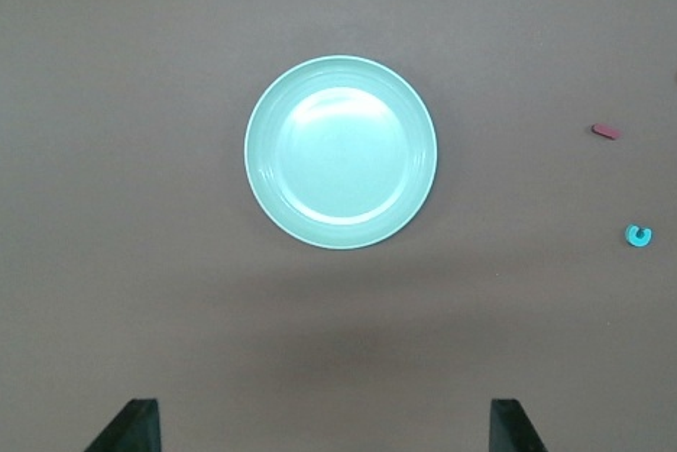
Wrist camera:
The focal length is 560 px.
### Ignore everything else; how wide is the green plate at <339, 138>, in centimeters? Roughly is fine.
20

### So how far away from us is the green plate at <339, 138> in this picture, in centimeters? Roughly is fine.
59

